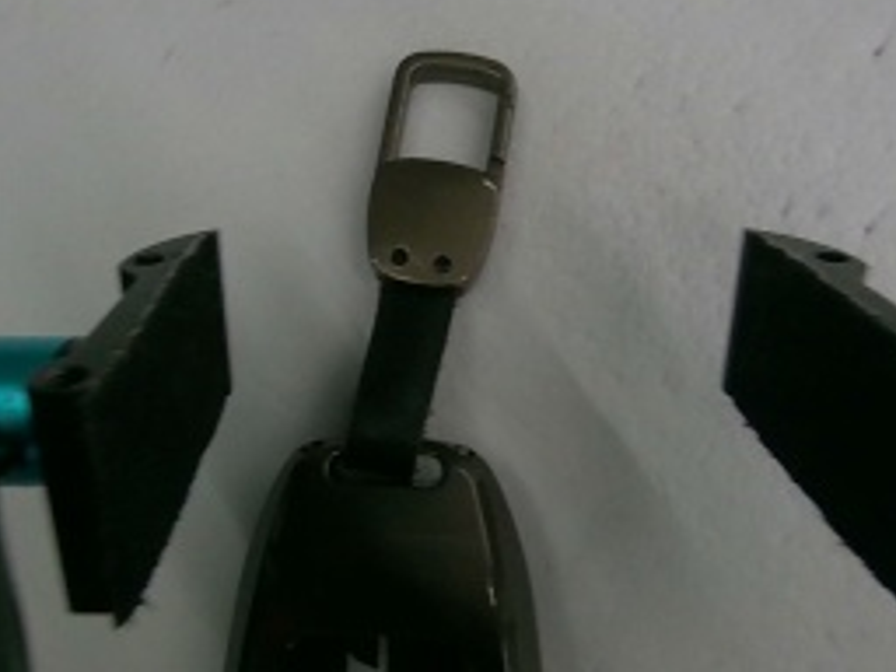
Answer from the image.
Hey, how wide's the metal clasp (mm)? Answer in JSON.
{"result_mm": 20}
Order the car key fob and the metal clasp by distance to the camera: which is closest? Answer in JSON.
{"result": "car key fob"}
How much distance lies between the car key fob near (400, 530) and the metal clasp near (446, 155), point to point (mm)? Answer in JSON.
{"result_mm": 60}
